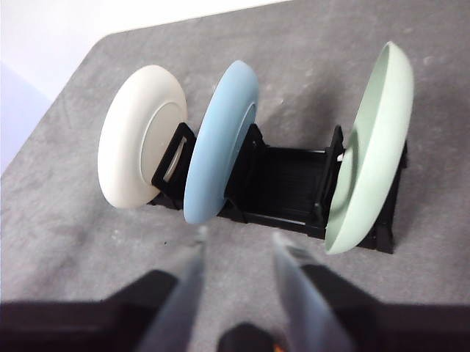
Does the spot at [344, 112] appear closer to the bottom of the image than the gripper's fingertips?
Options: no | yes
no

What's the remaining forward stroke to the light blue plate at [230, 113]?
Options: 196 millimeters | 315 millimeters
196 millimeters

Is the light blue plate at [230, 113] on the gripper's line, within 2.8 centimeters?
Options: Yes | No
Yes

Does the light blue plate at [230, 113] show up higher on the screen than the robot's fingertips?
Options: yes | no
yes

